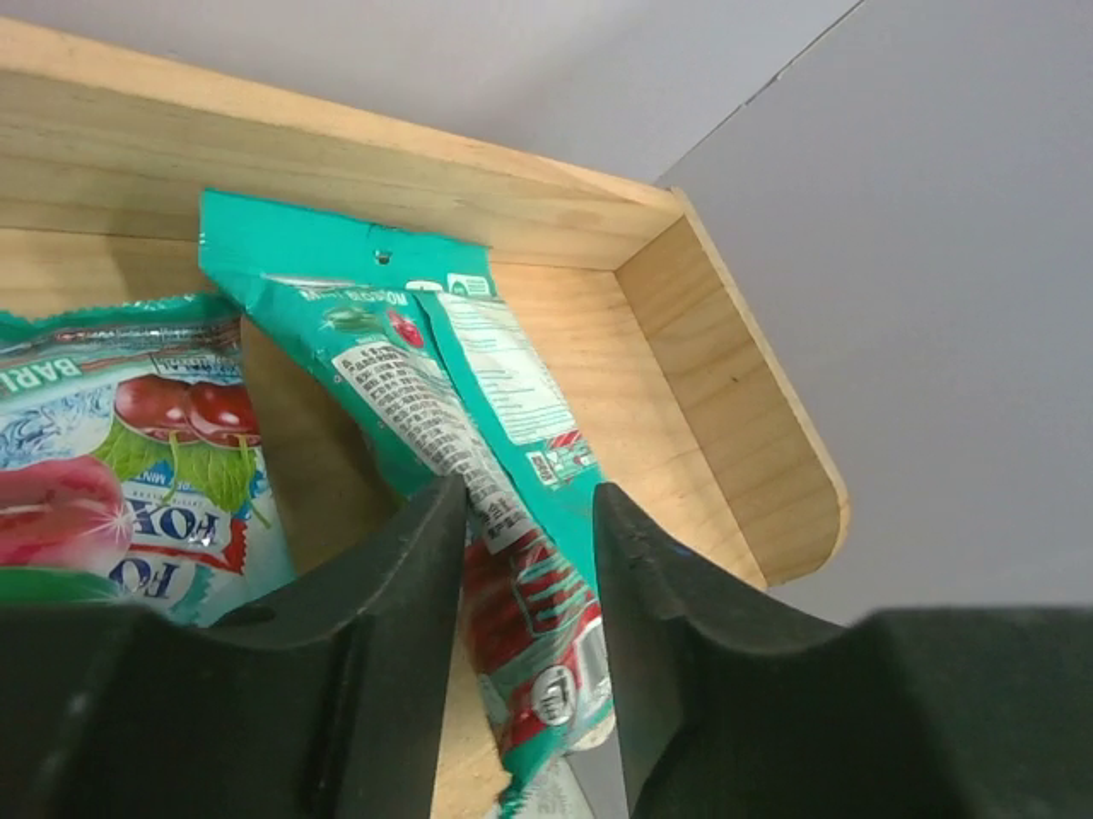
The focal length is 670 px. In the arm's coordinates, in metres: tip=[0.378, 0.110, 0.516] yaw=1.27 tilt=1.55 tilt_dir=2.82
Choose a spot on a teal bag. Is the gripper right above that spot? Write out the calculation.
Teal bag: at (393, 314)
Spot straight below the gripper: (478, 524)
Error right in the image ≈ -0.023 m
Error up in the image ≈ 0.068 m
Image right, in the arm's axes = (cos(yaw), sin(yaw)) = (cos(1.27), sin(1.27)) = (0.296, 0.955)
Image up, in the arm's axes = (-sin(yaw), cos(yaw)) = (-0.955, 0.296)
Move = error right × image right + error up × image up = -0.023 × (0.296, 0.955) + 0.068 × (-0.955, 0.296) = (-0.072, -0.002) m
New position = tip + move = (0.378, 0.110) + (-0.072, -0.002) = (0.306, 0.108) m
Distance to move = √((-0.072)² + (-0.002)²) = 0.072 m
Lined up (within 0.02 m)? 0.072 ≥ 0.02, so no
